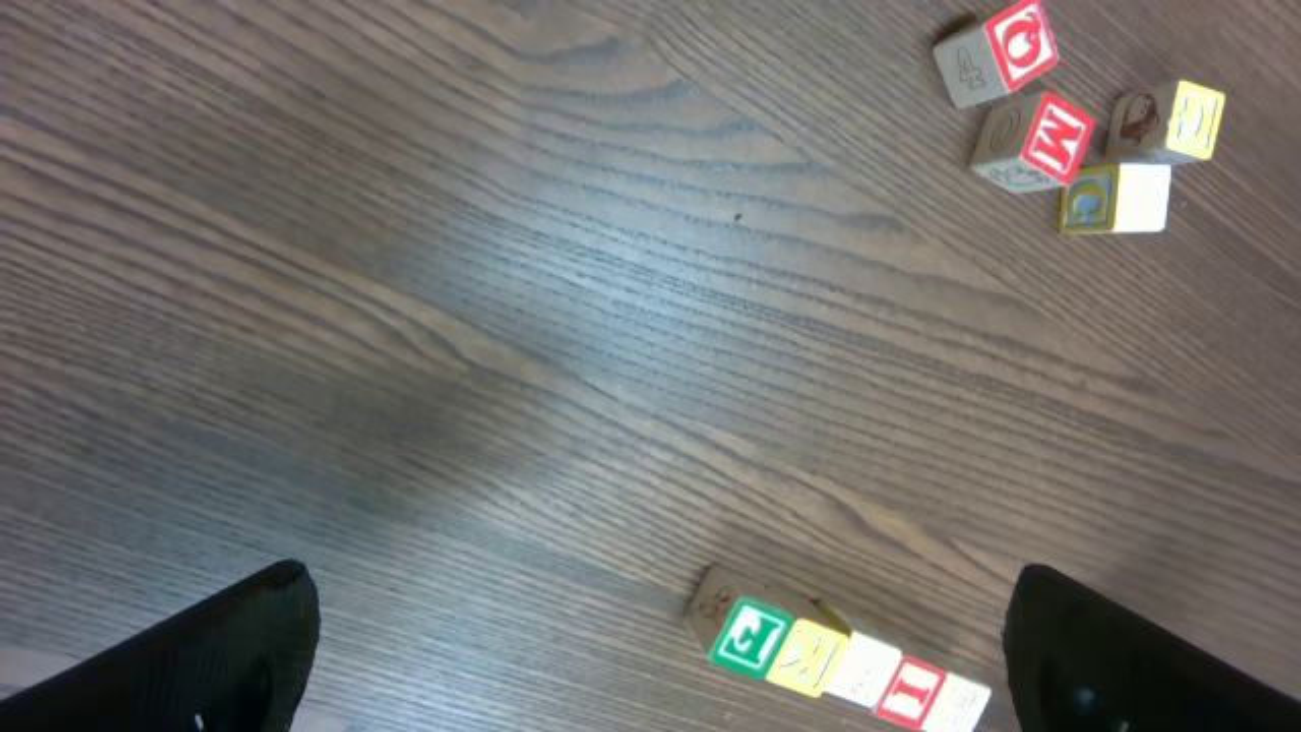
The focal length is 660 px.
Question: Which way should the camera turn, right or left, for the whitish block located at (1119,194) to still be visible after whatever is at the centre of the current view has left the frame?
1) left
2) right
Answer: 2)

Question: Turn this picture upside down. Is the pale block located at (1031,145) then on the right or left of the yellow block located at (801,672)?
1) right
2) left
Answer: 2)

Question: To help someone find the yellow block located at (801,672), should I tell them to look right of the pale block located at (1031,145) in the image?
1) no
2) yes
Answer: 1)

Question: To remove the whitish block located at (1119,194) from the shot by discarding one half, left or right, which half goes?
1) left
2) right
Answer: 2)

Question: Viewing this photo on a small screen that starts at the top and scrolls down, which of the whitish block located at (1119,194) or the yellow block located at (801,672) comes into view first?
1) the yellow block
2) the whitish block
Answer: 2)

